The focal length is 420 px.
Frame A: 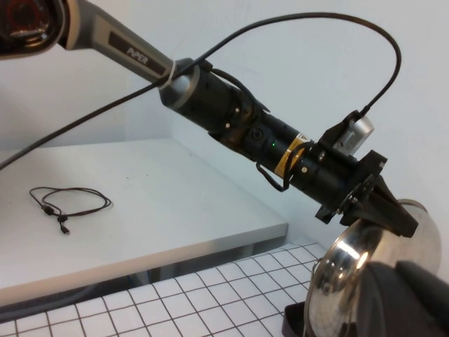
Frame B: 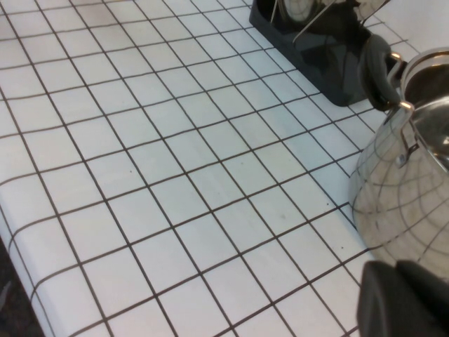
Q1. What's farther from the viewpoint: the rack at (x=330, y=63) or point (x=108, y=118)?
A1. rack at (x=330, y=63)

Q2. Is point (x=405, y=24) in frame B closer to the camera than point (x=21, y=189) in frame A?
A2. Yes

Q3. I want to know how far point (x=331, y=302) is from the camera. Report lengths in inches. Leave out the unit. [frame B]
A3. 13.9

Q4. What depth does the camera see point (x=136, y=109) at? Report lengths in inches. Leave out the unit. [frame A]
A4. 55.0

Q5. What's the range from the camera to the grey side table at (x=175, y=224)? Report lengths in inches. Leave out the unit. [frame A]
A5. 33.7

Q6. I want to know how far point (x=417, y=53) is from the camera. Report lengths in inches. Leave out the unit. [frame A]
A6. 25.1

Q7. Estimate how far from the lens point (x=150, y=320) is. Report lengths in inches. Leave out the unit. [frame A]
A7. 23.9

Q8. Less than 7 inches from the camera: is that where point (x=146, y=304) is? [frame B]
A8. No

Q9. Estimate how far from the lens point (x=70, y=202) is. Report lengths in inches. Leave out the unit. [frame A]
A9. 34.7

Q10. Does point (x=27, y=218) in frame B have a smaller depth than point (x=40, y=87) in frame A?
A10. Yes

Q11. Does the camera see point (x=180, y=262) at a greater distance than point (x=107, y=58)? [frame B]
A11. No

